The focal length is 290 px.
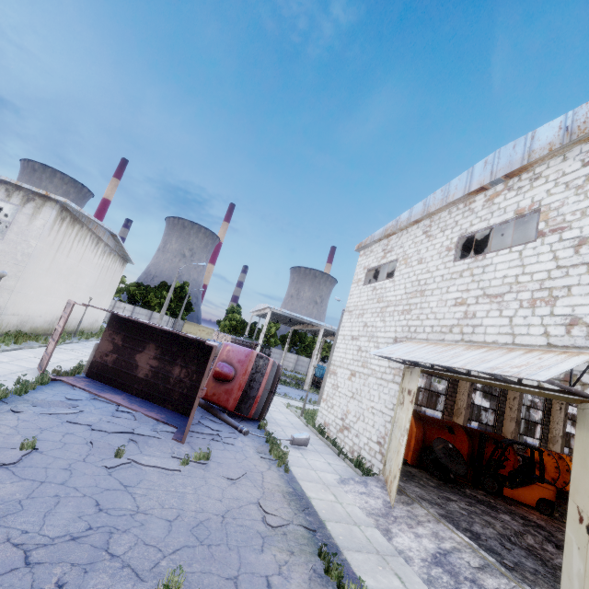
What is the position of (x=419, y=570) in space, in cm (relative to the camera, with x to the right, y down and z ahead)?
(264, 585, 625)

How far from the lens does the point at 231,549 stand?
5.24 m

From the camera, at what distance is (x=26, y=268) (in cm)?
1582

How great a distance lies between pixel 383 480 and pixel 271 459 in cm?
397

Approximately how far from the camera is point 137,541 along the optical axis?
4.80m

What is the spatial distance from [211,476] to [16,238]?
55.2 ft

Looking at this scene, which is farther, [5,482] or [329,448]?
[329,448]

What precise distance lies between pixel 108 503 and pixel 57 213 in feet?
57.1

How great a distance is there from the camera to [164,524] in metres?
5.39

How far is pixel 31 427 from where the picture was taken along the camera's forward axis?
7418mm

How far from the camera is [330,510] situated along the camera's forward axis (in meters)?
7.76

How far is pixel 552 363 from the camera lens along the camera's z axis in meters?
6.04

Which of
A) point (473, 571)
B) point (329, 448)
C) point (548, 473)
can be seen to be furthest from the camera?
point (548, 473)

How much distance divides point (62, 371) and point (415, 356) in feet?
48.1

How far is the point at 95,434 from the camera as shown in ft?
26.4

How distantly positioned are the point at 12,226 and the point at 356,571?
21.1m

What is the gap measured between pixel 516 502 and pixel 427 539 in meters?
8.19

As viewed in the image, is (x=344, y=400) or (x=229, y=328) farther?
(x=229, y=328)

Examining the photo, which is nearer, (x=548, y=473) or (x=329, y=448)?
(x=329, y=448)

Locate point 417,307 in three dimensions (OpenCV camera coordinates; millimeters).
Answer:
(4961, 539, 11891)

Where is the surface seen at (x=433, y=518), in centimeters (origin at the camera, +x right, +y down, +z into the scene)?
(385, 623, 819)

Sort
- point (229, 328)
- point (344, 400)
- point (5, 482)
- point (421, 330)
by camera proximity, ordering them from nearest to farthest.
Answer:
point (5, 482) → point (421, 330) → point (344, 400) → point (229, 328)

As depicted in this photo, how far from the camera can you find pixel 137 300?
1988 inches
